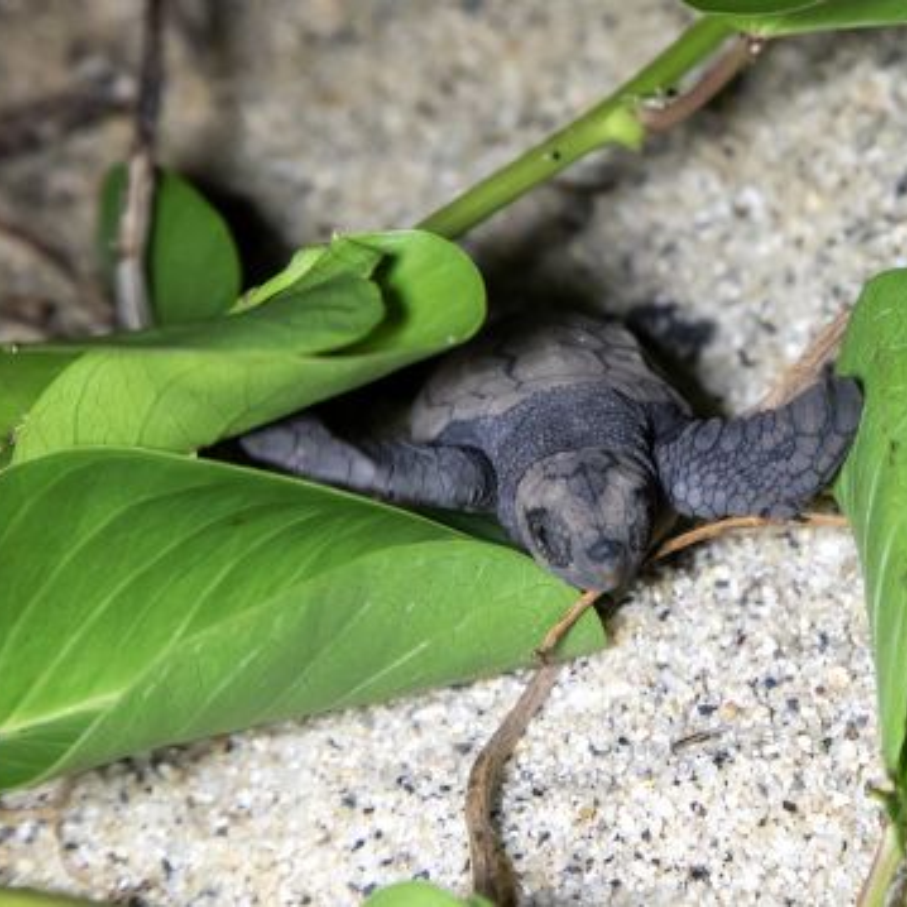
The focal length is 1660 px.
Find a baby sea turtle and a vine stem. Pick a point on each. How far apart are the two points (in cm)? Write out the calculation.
Baby sea turtle: pixel (577, 448), depth ≈ 21.9 cm
Vine stem: pixel (584, 132), depth ≈ 21.3 cm
Offset in the image plane ≈ 4.0 cm
Depth offset = 21.9 − 21.3 = 0.6 cm
Distance = √(offset in the image plane² + depth offset²) = √(4.0² + 0.6²) = 4.0 cm
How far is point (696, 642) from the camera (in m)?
0.206
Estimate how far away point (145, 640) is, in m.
0.180
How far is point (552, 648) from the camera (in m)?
0.198
